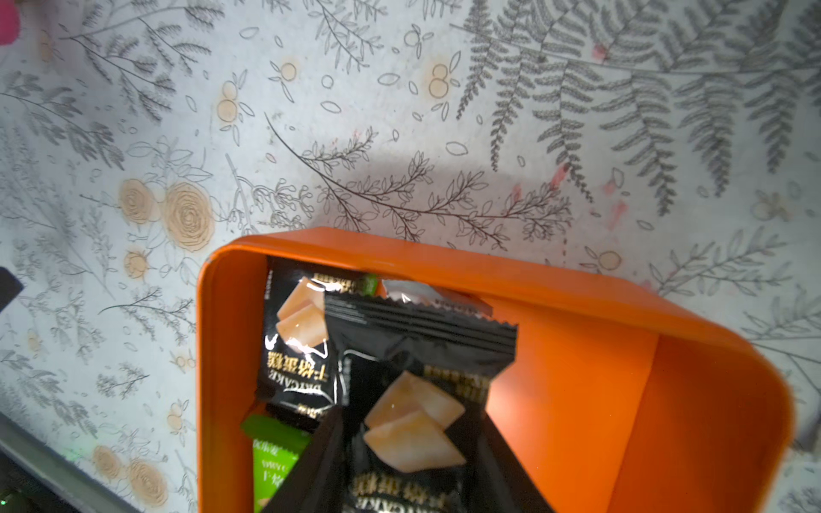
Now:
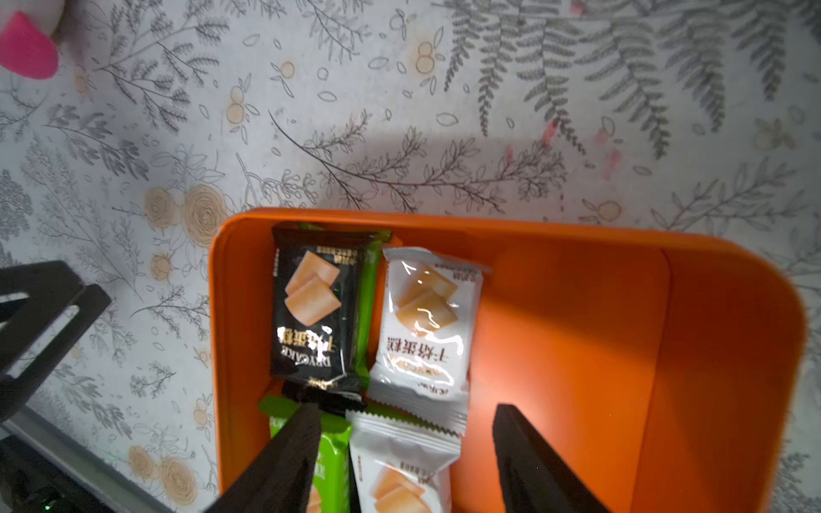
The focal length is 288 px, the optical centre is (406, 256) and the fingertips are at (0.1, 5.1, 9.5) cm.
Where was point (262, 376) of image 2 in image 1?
[247, 395]
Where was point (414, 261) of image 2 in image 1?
[414, 295]
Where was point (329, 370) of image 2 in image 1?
[319, 399]
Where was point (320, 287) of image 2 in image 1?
[315, 314]
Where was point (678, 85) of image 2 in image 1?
[688, 146]
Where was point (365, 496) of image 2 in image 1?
out of view
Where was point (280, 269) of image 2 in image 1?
[272, 291]
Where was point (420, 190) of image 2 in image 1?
[423, 218]
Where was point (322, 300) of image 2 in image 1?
[316, 328]
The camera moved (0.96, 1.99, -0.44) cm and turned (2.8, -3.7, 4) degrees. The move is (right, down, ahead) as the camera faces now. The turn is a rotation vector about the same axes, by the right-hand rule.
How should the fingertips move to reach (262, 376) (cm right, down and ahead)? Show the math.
Same point in image 1: (247, 395)
Lens distortion: small
Corrected for the turn = (247, 395) rotated by (-2.8, 3.7, -4) degrees = (277, 418)
Parallax in y = 418 - 376 = 42 px
Pixels from centre = 418 - 256 = 162 px
Depth = (focal length * move down - pixels from centre * move ahead) / parallax = (288 * 1.99 - 162 * (-0.44)) / 42 = (573.12 - (-71.28)) / 42 = 644.4 / 42 = 15.3 cm
Right of the camera: about -7.7 cm
Down from the camera: about 5.9 cm
From the fingertips = (right, down, depth) - fingertips = (-7.7, 5.9, 15.3) - (0.1, 5.1, 9.5) = (-7.8, 0.8, 5.8) cm
Between the fingers? no
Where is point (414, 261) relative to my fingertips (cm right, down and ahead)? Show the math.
Same point in image 1: (414, 295)
Lens distortion: small
Corrected for the turn = (414, 295) rotated by (-2.8, 3.7, -4) degrees = (436, 308)
Parallax in y = 308 - 261 = 47 px
Pixels from centre = 308 - 256 = 52 px
Depth = (focal length * move down - pixels from centre * move ahead) / parallax = (288 * 1.99 - 52 * (-0.44)) / 47 = (573.12 - (-22.88)) / 47 = 596 / 47 = 12.7 cm
Right of the camera = (x - centre x) * depth / focal length = (414 - 406) * 12.7 / 288 = 0.4 cm
Down from the camera = (y - centre y) * depth / focal length = (261 - 256) * 12.7 / 288 = 0.2 cm
From the fingertips = (right, down, depth) - fingertips = (0.4, 0.2, 12.7) - (0.1, 5.1, 9.5) = (0.3, -4.9, 3.2) cm
Between the fingers? no
